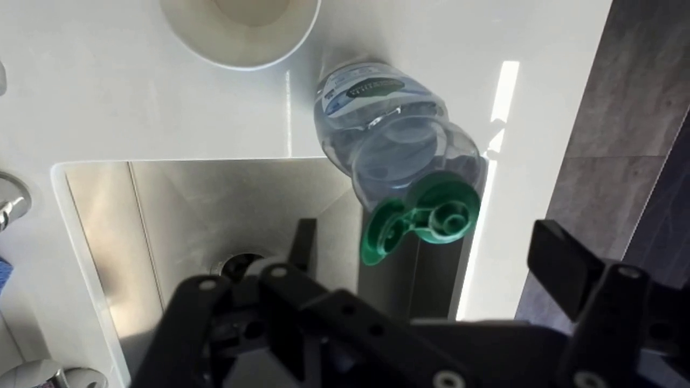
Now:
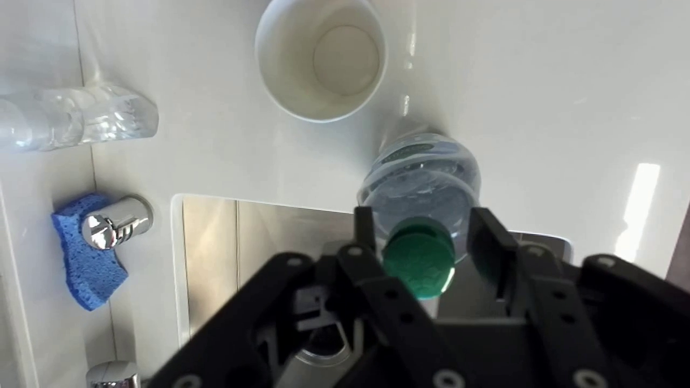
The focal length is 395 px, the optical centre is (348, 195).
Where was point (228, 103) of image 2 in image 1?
[105, 43]
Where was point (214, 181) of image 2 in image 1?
[105, 142]
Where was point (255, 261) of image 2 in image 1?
[164, 217]
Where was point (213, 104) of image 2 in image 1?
[84, 45]
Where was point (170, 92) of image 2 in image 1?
[14, 32]
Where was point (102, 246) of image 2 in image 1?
out of view
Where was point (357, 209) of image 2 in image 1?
moved
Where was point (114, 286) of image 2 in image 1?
[1, 284]
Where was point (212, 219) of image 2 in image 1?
[102, 181]
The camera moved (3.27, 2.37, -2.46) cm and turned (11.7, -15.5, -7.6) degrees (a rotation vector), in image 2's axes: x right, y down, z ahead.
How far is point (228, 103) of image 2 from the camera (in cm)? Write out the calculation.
In image 1: (105, 43)
Lens distortion: small
With the camera's turn undone = (105, 43) rotated by (-11.7, 15.5, 7.6) degrees = (256, 122)
Shift in x = 256 - 228 = 28 px
Pixels from centre = 256 - 348 = -92 px
Depth = (focal length * move right - pixels from centre * move ahead) / shift = (395 * 3.27 - (-92) * (-2.46)) / 28 = (1291.65 - 226.32) / 28 = 1065.33 / 28 = 38.0 cm
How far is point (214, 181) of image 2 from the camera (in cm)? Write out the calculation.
In image 1: (105, 142)
Lens distortion: small
With the camera's turn undone = (105, 142) rotated by (-11.7, 15.5, 7.6) degrees = (239, 203)
Shift in x = 239 - 214 = 25 px
Pixels from centre = 239 - 348 = -109 px
Depth = (focal length * move right - pixels from centre * move ahead) / shift = (395 * 3.27 - (-109) * (-2.46)) / 25 = (1291.65 - 268.14) / 25 = 1023.51 / 25 = 40.9 cm
